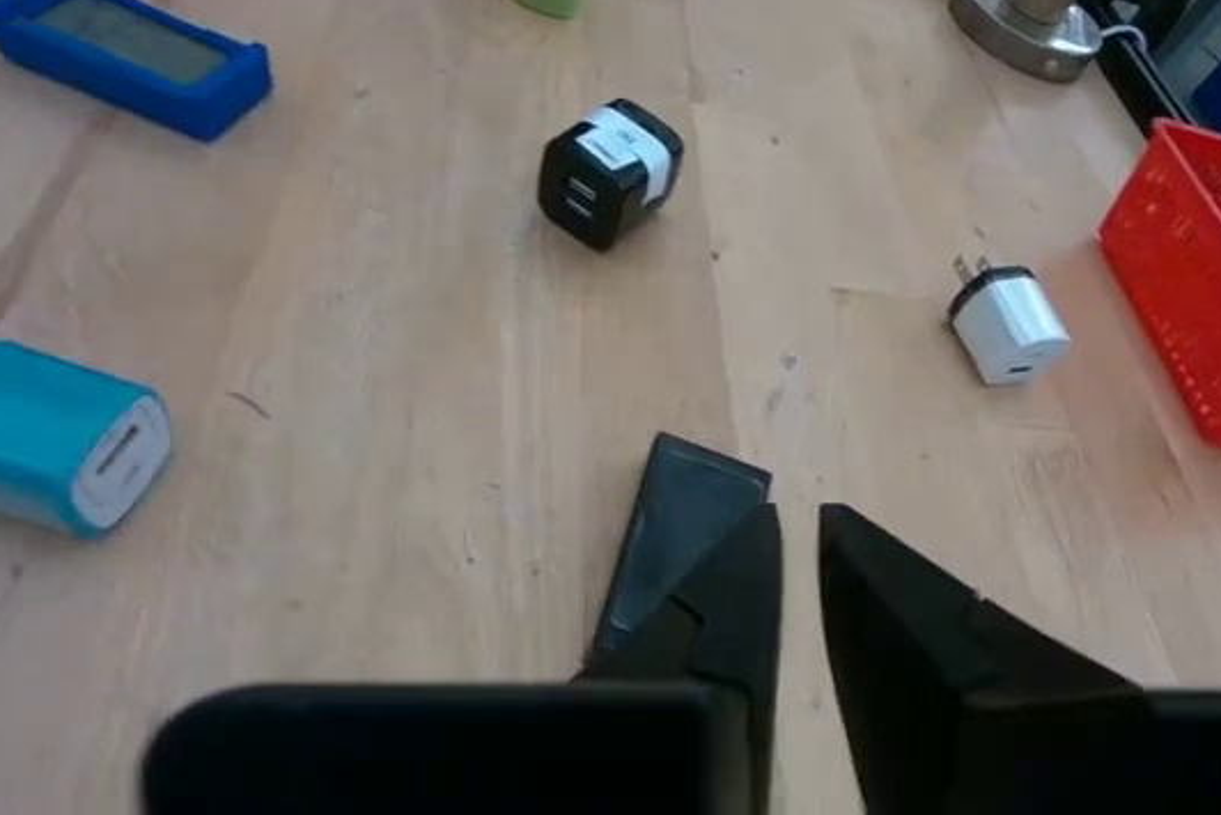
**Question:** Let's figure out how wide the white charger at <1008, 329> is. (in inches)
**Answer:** I'd estimate 1.3 in.

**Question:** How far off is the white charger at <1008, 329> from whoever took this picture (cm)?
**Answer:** The depth is 26.5 cm.

